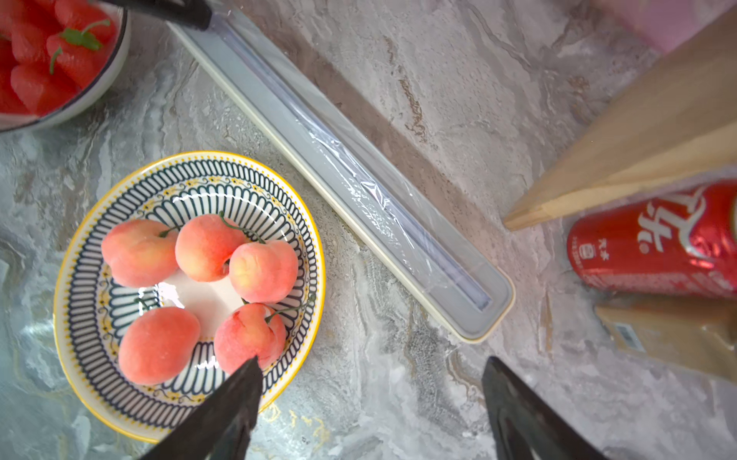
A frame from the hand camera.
### The plate at (193, 184) needs to end up where the red can at (658, 246) is; how far left/right, up/down and forward/back should it go by the camera's axes?
right by 34.0 cm, down by 4.7 cm, back by 7.4 cm

### Horizontal position check: is the plastic wrap at (461, 288) right or left of the plate at (193, 184) in the image?
right

### To reach the plate at (193, 184) in this image, which way should the plastic wrap at (461, 288) go vertically?
up

